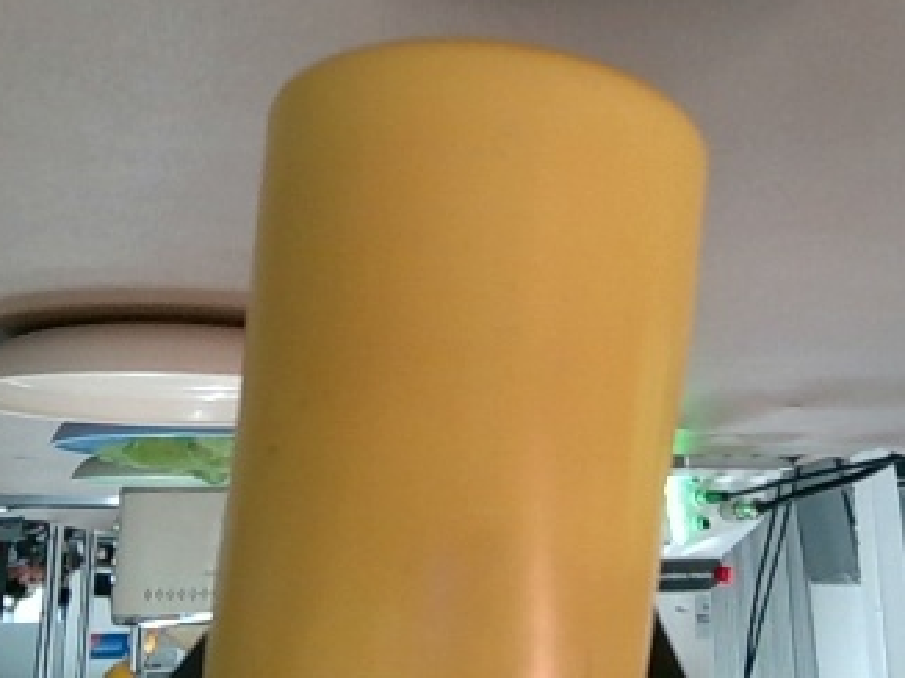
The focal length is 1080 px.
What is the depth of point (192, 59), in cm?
21.2
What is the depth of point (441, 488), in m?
0.111
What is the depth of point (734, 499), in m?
1.237
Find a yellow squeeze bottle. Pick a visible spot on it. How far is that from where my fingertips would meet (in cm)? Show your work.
Where the fingertips would meet: pixel (448, 651), depth ≈ 16.4 cm
Yellow squeeze bottle: pixel (458, 477), depth ≈ 11.1 cm
Forward = object depth − fingertip depth = 11.1 − 16.4 = -5.3 cm
Right of the fingertips ≈ 0.4 cm
Down from the fingertips ≈ -3.7 cm
Distance = √(forward² + right² + down²) = √((-5.3)² + 0.4² + (-3.7)²) = 6.5 cm
